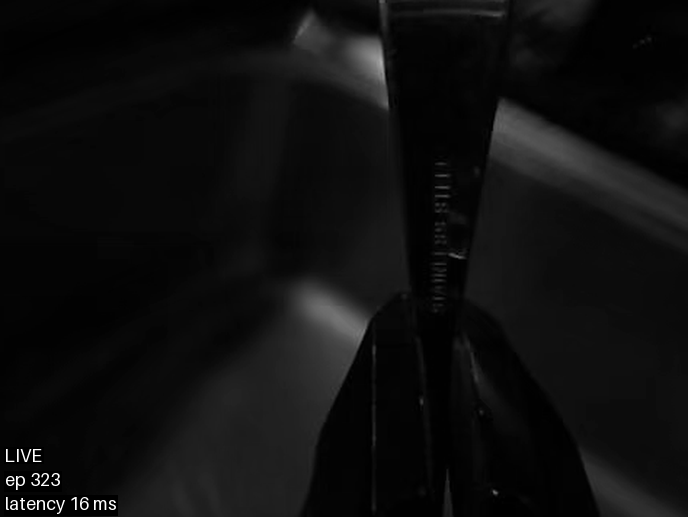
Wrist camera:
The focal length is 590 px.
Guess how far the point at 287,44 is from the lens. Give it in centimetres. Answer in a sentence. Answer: Along the camera's viewing axis, the point at 287,44 is 37.3 cm out.
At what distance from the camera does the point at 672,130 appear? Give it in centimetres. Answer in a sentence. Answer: In this image, the depth of the point at 672,130 is roughly 32.2 cm.
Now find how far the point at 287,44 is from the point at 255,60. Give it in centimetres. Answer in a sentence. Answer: distance from the point at 255,60 to the point at 287,44 is roughly 2.8 cm
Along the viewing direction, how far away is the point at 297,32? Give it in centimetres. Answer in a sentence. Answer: The point at 297,32 sits 37.5 cm from the camera.
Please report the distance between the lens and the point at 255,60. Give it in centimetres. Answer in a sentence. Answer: From the viewpoint of this photo, the point at 255,60 is 35.9 cm away.
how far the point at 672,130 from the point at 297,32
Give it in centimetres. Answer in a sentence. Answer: The vector from the point at 672,130 to the point at 297,32 has a length of 23.9 cm.
